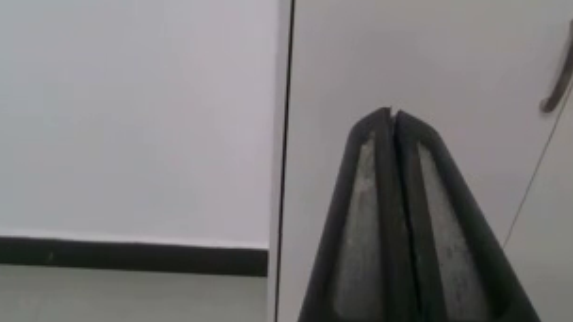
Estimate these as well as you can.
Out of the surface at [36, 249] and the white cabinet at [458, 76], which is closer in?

The white cabinet at [458, 76]

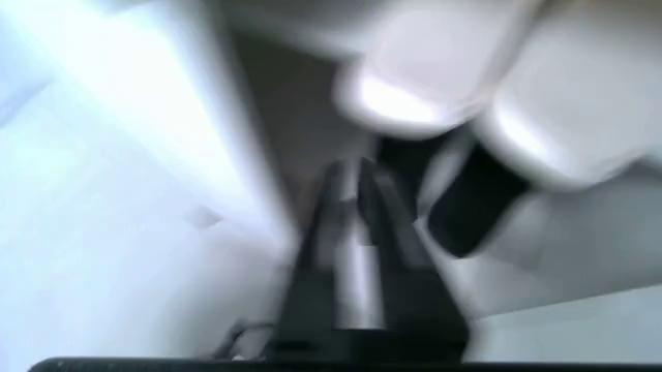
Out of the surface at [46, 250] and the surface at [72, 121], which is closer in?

The surface at [46, 250]

